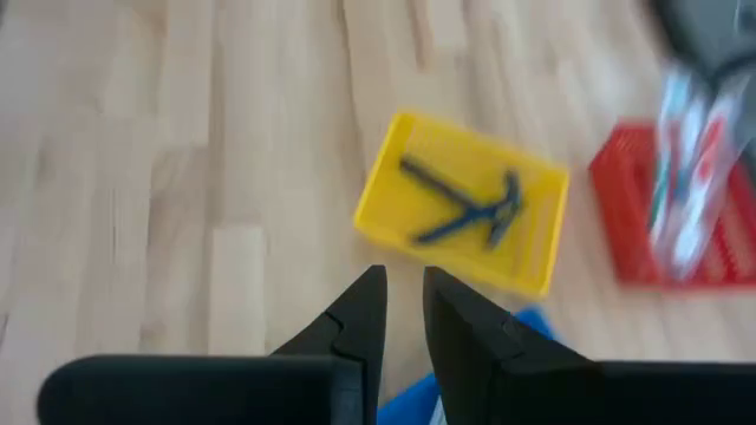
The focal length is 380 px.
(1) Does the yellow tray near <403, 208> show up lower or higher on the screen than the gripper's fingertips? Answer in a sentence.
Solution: In the image, the yellow tray near <403, 208> appears higher than the gripper's fingertips.
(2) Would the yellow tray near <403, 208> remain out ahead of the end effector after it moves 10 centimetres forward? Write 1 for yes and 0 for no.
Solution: 1
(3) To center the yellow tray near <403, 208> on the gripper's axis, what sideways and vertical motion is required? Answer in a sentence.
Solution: The sideways and vertical offset from the gripper's axis to the yellow tray near <403, 208> is 1.4 centimetres right and 5.7 centimetres down.
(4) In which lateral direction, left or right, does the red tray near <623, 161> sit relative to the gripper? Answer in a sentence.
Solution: With the gripper as reference, the red tray near <623, 161> sits to the right.
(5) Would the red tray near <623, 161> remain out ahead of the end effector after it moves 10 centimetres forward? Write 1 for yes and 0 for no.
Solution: 1
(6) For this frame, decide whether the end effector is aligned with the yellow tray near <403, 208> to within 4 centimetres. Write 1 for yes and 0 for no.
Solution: 0
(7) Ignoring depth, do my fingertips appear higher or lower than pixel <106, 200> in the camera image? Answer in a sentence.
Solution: The fingertips are lower in the camera image.
